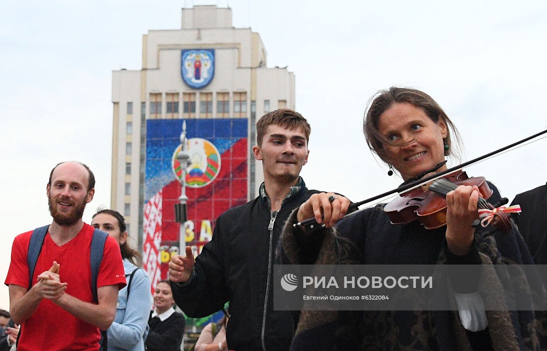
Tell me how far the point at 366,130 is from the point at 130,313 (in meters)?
2.34

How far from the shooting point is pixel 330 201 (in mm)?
2043

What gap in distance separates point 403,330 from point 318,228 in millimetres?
372

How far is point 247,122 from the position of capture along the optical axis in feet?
177

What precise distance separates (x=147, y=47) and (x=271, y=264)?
55.0 metres

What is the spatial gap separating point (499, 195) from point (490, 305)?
1.50 feet

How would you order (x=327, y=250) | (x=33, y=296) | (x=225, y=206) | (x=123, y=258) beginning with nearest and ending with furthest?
(x=327, y=250) < (x=33, y=296) < (x=123, y=258) < (x=225, y=206)

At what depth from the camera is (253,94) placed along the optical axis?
179ft

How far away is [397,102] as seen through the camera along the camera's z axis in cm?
241

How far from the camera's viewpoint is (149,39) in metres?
56.6

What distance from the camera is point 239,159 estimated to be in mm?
53000

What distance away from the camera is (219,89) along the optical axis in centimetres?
5522

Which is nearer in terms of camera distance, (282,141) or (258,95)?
(282,141)

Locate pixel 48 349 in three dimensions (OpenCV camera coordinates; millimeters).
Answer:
(-1072, 828, 3381)

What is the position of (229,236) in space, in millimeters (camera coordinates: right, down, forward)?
(-210, 287, 3365)

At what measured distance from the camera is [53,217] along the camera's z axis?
11.9 feet

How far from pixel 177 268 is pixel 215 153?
50019mm

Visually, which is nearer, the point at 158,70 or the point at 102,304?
the point at 102,304

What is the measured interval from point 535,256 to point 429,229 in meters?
0.83

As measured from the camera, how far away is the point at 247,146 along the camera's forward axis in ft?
175

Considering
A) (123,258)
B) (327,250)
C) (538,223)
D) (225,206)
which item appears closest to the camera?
(327,250)

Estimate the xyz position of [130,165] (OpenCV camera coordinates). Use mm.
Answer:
(-11012, -788, 54687)
